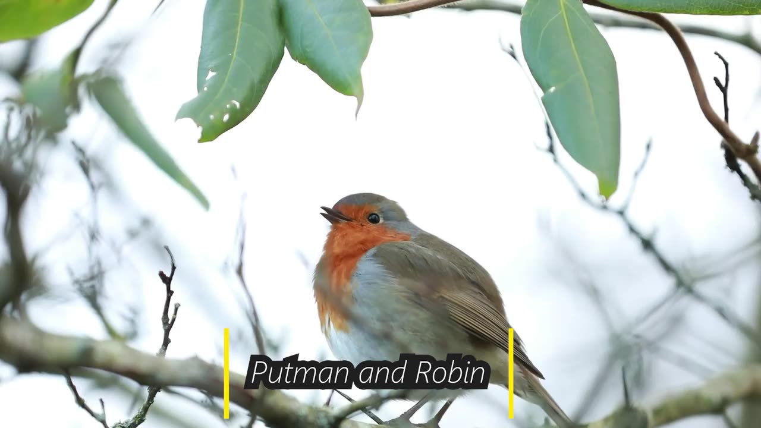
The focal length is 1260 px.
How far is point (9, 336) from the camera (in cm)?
42.7
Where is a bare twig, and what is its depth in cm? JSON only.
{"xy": [164, 344], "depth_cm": 49.3}
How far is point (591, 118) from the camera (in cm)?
42.7
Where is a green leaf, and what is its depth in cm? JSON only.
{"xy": [139, 131], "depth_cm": 48.6}
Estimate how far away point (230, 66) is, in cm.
45.0
